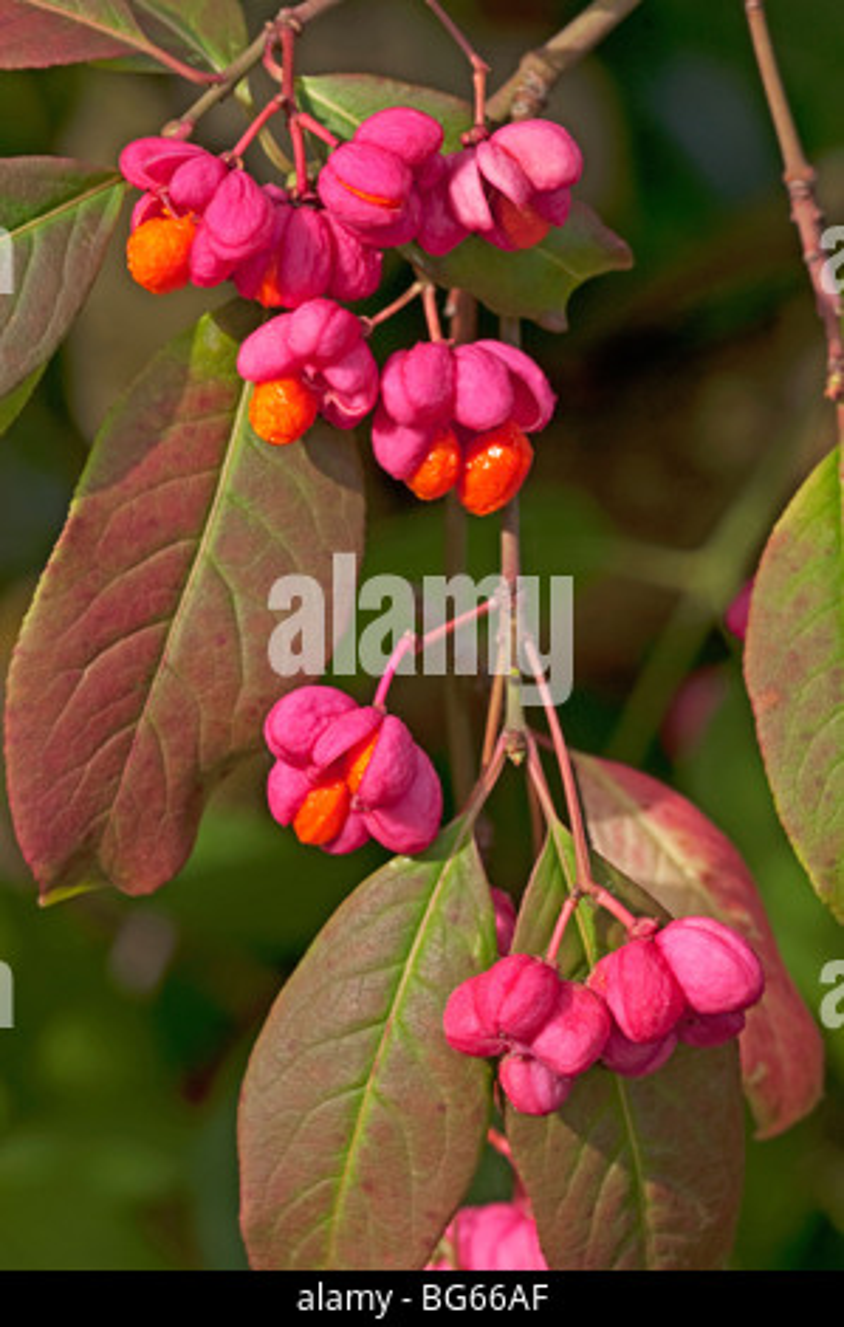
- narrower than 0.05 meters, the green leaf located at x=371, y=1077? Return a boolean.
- true
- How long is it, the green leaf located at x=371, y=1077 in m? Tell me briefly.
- The object referred to as the green leaf located at x=371, y=1077 is roughly 0.038 meters long.
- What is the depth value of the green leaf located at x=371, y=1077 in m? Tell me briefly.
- From the lens, the green leaf located at x=371, y=1077 is about 0.223 meters away.
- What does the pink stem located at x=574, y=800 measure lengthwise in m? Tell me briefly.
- Physically, the pink stem located at x=574, y=800 is about 0.024 meters in length.
